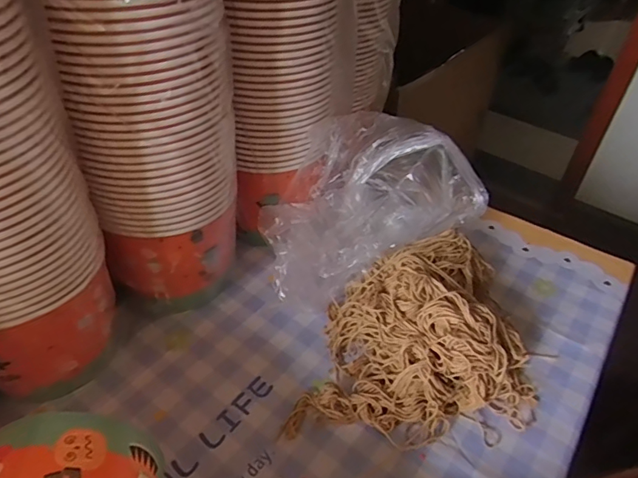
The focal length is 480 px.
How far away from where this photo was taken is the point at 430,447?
0.460m

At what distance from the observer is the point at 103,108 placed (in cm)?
37.7

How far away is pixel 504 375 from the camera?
48.6 cm

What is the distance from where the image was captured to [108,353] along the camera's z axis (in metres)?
0.526

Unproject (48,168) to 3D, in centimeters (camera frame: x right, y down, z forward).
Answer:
(-19.8, -5.2, 35.0)

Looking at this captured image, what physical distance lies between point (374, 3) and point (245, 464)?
0.549 meters

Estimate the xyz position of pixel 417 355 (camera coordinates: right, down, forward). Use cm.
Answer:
(9.9, 11.6, 47.8)

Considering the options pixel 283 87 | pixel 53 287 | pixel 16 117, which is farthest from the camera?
pixel 283 87

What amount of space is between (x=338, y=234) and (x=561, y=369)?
0.295 m

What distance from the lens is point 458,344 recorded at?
0.463m

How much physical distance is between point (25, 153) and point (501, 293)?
1.747 feet

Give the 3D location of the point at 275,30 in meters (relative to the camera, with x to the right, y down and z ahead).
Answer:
(-0.042, -0.202, 0.465)

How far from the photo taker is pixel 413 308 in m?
0.501

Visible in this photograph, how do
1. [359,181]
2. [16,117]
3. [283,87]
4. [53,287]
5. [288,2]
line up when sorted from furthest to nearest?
[359,181] > [283,87] > [288,2] > [53,287] > [16,117]

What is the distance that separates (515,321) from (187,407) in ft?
1.286

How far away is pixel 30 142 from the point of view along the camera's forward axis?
1.078ft

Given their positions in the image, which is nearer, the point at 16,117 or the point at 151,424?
the point at 16,117

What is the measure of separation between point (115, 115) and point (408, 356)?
347 millimetres

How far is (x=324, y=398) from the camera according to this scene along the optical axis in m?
0.478

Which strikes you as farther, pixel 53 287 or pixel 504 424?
pixel 504 424

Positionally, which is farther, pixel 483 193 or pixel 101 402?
pixel 483 193

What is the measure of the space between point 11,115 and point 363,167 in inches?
14.60

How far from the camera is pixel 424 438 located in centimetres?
45.8
